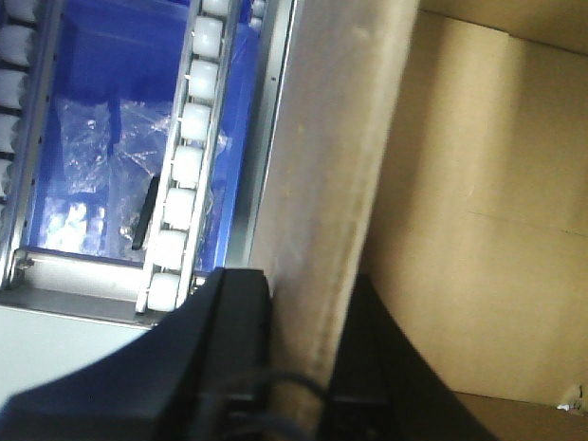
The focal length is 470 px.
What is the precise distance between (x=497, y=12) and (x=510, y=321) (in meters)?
0.22

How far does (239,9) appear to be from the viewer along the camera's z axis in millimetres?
409

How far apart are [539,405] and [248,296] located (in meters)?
0.34

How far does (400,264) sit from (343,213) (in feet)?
0.92

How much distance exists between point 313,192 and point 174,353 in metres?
0.04

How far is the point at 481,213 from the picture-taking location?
0.35 m

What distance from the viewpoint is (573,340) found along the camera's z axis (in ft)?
1.20

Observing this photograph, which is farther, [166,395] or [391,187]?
[391,187]

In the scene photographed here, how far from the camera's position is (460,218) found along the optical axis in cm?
34.4

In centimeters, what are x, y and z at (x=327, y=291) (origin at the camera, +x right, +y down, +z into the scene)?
(0.5, 1.2, 7.7)

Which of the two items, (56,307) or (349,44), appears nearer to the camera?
(349,44)

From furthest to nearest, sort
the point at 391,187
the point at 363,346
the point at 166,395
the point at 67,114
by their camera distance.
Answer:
the point at 67,114 → the point at 391,187 → the point at 363,346 → the point at 166,395

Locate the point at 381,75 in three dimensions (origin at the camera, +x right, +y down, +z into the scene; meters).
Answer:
(0.013, -0.022, 0.071)

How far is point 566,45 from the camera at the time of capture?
34.2 centimetres

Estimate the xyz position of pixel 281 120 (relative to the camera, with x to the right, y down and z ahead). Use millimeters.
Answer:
(-4, -34, 157)

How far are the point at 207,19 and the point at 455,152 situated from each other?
0.739 feet

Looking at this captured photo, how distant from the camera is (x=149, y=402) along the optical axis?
62 mm

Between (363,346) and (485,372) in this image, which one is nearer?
(363,346)

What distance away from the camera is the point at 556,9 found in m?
0.30

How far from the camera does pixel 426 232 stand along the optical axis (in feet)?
1.12

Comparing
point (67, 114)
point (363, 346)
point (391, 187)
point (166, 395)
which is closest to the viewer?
point (166, 395)

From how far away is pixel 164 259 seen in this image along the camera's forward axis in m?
0.38

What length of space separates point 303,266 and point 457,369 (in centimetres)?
31.1
